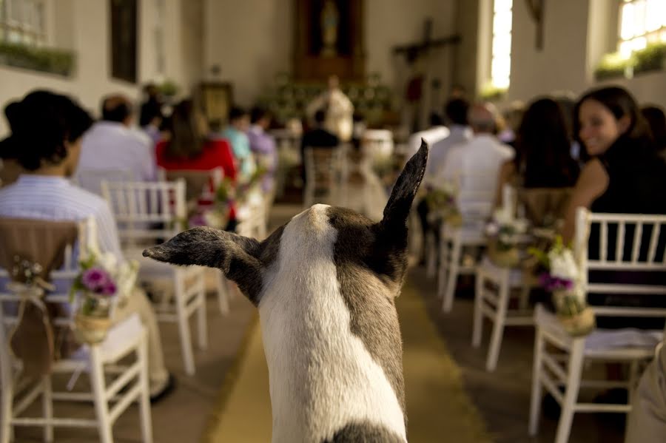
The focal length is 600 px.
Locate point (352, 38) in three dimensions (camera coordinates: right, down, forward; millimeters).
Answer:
(487, -4542, 14797)

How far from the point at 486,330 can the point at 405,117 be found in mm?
11328

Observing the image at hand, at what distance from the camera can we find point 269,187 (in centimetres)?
653

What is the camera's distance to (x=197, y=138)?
13.0ft

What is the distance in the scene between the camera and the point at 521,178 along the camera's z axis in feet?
10.9

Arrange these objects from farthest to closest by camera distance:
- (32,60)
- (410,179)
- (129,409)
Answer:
(32,60) > (129,409) > (410,179)

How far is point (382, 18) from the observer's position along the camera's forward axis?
1500cm

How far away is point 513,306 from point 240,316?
181 centimetres

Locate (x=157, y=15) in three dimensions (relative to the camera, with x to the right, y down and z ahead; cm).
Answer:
(-324, -381, 1102)

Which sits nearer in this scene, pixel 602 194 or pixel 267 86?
pixel 602 194

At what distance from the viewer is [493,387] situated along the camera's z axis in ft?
9.61

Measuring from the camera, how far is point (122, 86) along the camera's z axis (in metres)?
8.50

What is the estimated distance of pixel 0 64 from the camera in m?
4.93

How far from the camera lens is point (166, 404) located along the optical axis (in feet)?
8.89

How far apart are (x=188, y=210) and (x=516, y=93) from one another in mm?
2682

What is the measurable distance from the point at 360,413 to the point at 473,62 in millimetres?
12774

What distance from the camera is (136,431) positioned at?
2463mm

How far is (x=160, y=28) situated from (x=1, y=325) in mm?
10196

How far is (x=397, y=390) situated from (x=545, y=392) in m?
2.37

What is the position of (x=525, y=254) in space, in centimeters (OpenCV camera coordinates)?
(102, 18, 317)

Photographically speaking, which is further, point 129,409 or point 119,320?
point 129,409

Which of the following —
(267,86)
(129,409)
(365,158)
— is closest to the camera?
(129,409)
